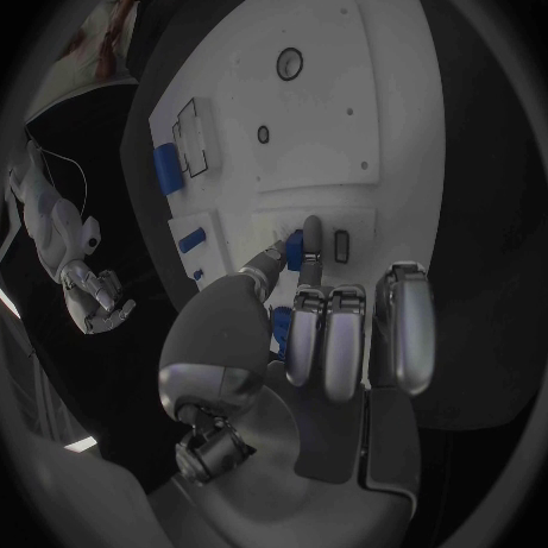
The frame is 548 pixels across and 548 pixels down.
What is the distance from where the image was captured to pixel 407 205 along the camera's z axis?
0.09m

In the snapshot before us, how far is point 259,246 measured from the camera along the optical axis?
0.17 meters

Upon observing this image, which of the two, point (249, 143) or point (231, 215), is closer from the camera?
point (249, 143)

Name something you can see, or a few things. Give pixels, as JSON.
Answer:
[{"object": "board", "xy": [337, 93]}]

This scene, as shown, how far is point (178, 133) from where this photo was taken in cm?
15.7

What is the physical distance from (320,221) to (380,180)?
5.4 cm

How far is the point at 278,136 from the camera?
0.359 feet

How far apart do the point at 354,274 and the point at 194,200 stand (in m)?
0.23

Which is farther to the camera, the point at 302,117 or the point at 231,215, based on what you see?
the point at 231,215

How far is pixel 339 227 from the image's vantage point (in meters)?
0.12

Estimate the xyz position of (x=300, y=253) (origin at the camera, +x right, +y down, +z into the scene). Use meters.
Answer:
(0.021, -0.013, 0.129)

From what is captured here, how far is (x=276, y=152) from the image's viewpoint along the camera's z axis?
0.12 metres

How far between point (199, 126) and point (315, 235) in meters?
0.15

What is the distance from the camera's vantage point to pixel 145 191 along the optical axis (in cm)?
32.7

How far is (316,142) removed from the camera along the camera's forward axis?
0.10 meters

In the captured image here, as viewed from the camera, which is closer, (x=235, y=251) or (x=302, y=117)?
(x=302, y=117)

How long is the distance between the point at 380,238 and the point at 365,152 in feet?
0.18

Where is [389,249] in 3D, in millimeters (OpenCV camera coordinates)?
(92, -16, 109)
